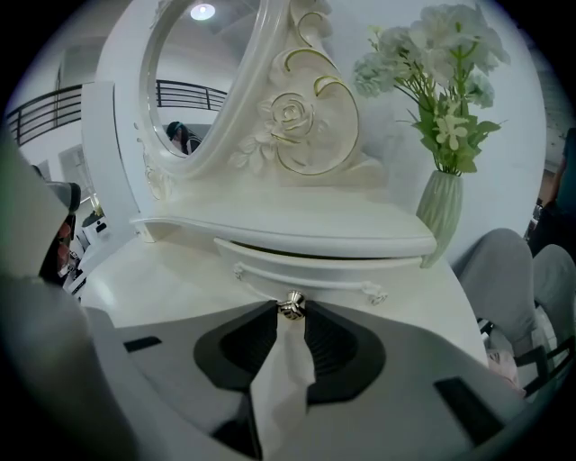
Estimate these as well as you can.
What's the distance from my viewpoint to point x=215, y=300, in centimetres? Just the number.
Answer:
15.6
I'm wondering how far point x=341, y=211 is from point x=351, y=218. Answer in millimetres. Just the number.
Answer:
16
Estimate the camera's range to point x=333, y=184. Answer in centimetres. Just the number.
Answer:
18.2
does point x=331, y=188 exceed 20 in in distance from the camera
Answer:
no
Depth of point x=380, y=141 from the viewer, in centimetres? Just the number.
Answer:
13.4
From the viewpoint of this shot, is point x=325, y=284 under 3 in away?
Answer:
no
